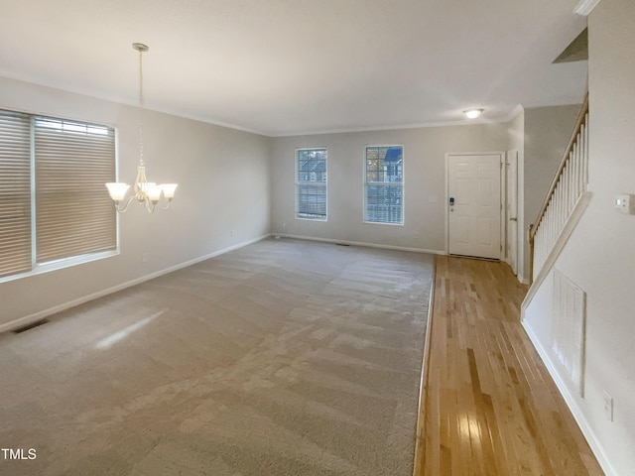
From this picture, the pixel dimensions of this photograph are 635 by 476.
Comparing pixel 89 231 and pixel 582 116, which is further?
pixel 89 231

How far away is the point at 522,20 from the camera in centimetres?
225

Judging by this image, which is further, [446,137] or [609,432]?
[446,137]

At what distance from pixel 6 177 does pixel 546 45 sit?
5.09 meters

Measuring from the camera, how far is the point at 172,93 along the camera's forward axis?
13.5ft

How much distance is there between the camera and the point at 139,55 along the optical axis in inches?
112

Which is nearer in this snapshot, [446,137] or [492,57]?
[492,57]

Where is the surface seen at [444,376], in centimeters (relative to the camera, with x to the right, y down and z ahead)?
(98, 107, 253)

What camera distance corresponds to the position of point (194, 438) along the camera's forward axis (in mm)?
1869

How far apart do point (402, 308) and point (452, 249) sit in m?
3.15

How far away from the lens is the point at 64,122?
12.4ft

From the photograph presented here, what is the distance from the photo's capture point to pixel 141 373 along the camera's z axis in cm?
251

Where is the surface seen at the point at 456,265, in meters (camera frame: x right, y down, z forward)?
(2.45, 0.48, 5.73)

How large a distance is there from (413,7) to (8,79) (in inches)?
151

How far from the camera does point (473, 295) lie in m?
4.28

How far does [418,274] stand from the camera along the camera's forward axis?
512 cm

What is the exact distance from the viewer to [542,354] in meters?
2.78

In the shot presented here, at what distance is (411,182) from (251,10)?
198 inches

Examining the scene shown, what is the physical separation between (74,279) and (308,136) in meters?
5.29

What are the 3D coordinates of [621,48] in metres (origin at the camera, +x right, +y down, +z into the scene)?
(1.56, -0.97, 1.67)

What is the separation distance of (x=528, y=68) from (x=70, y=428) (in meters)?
4.67

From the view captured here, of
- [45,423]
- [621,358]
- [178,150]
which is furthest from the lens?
[178,150]

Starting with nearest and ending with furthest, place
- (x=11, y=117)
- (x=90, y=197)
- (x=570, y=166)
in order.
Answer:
(x=570, y=166) < (x=11, y=117) < (x=90, y=197)
